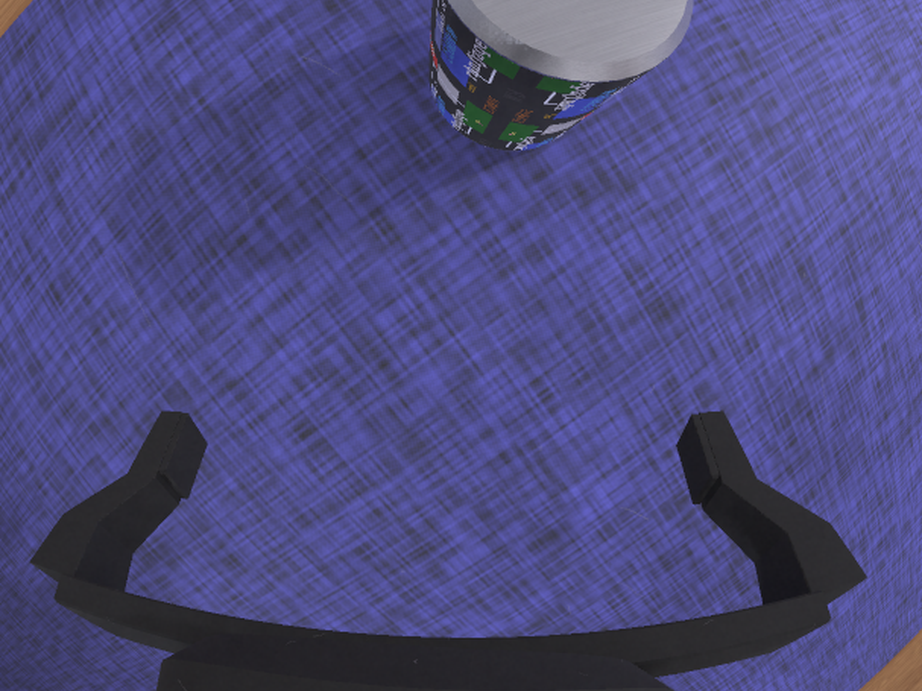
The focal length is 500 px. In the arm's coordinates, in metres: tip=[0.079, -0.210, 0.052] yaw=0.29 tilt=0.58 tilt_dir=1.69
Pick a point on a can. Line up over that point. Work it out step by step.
Can: pixel (546, 47)
Spot straight below the gripper: (425, 328)
Gap right in the image ~ 0.029 m
Gap up in the image ~ 0.089 m
Image right, in the arm's axes = (cos(yaw), sin(yaw)) = (cos(0.29), sin(0.29)) = (0.958, 0.286)
Image up, in the arm's axes = (-sin(yaw), cos(yaw)) = (-0.286, 0.958)
Move = gap right * image right + gap up * image up = 0.029 * (0.958, 0.286) + 0.089 * (-0.286, 0.958) = (0.002, 0.094) m
New position = tip + move = (0.079, -0.210) + (0.002, 0.094) = (0.081, -0.116) m
Distance to move = sqrt(0.002**2 + 0.094**2) = 0.094 m
Lined up before the move (within 0.02 m)? 0.094 >= 0.02, so no
